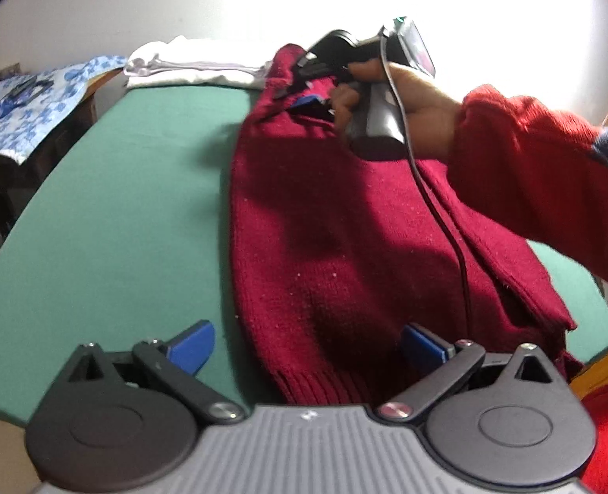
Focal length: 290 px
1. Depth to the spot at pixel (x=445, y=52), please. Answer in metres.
0.645 m
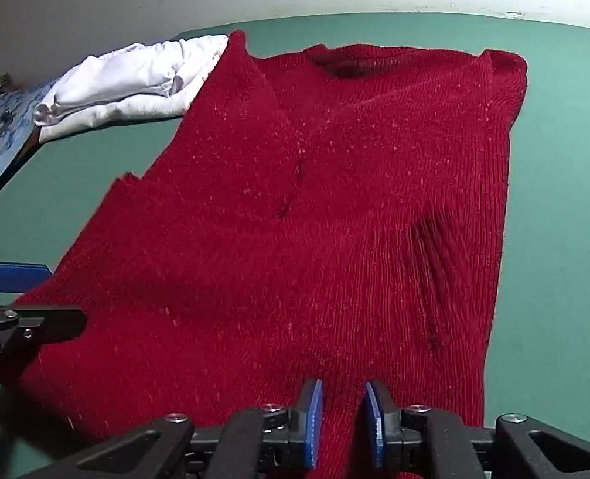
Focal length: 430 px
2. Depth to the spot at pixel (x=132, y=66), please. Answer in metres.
0.472 m
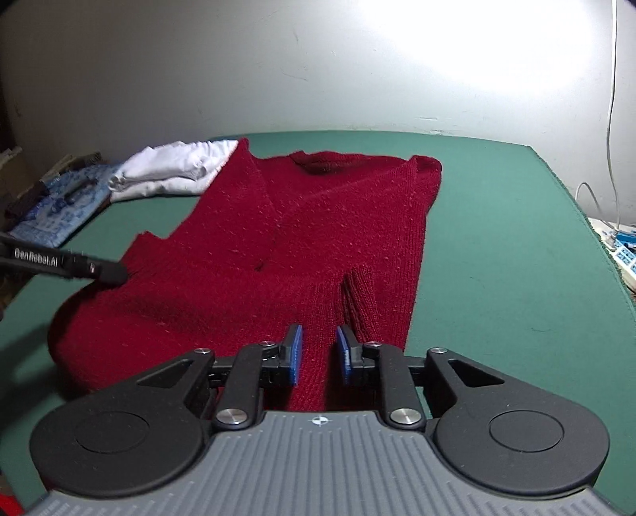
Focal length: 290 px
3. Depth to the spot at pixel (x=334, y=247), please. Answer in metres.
0.245 m
